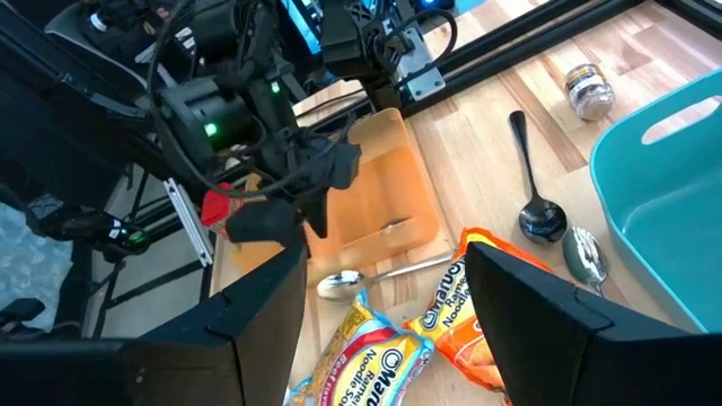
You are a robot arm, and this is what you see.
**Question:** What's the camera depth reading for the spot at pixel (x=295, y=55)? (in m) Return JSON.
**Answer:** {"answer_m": 1.762}

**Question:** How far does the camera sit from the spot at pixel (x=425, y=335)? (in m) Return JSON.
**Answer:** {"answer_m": 0.336}

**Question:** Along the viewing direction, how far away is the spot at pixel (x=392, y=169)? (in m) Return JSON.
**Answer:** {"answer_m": 0.527}

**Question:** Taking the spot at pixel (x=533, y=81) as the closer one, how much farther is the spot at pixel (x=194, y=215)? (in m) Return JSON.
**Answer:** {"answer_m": 0.110}

